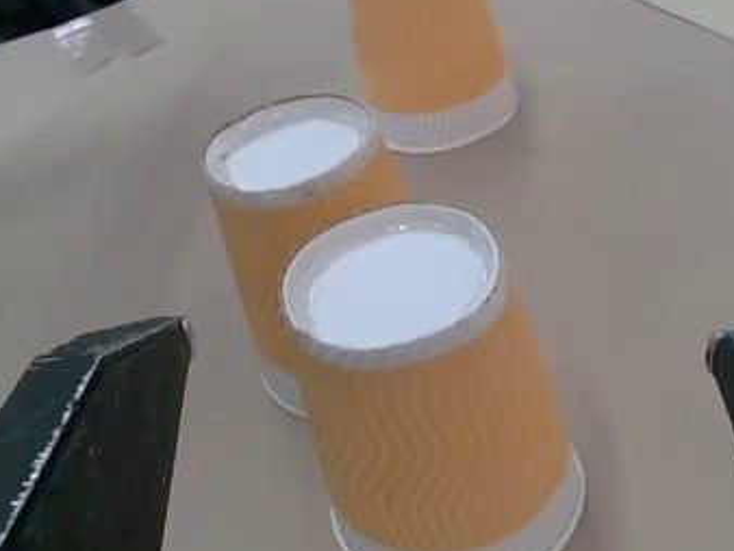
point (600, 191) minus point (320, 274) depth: 142 millimeters
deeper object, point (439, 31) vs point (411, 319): point (439, 31)
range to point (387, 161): 258 millimeters
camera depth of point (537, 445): 209 millimeters
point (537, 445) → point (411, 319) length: 51 millimeters
